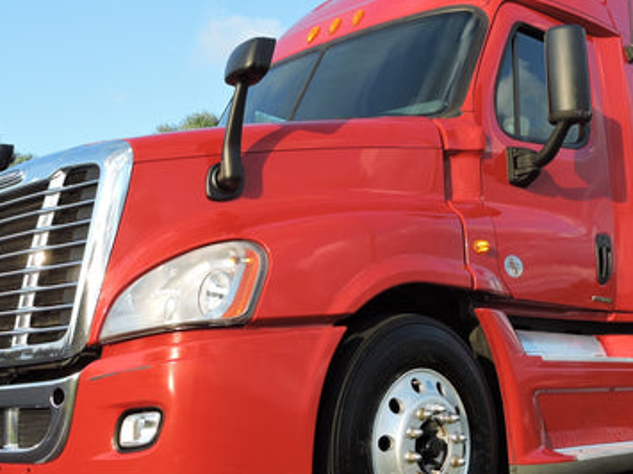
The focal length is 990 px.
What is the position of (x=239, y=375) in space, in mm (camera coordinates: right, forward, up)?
(-263, 3478, -477)

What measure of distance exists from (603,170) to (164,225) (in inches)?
107

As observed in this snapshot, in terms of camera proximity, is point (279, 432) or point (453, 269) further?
point (453, 269)

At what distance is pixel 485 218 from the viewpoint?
4.45 metres

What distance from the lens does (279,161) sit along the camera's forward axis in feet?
12.9

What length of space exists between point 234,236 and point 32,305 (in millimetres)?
820

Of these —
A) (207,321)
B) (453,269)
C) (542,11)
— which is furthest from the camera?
(542,11)

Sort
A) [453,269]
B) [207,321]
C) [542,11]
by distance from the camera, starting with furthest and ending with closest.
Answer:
[542,11], [453,269], [207,321]

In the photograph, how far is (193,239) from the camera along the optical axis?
11.9ft

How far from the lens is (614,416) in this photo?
197 inches

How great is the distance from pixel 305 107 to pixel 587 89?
1.48 metres

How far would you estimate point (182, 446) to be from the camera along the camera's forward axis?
3.41 m

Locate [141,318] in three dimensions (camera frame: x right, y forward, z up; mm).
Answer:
(-611, 3547, -283)

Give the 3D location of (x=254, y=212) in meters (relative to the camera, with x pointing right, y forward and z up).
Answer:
(-0.23, 3.73, 0.09)

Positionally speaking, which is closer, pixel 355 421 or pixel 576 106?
pixel 355 421

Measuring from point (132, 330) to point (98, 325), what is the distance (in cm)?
13

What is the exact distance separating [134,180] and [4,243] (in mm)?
704

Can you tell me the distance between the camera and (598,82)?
556 centimetres

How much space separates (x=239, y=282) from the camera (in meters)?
3.55

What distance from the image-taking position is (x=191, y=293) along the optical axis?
139 inches

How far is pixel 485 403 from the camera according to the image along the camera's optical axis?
4207mm

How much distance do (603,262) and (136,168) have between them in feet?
8.78

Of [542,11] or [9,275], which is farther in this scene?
[542,11]
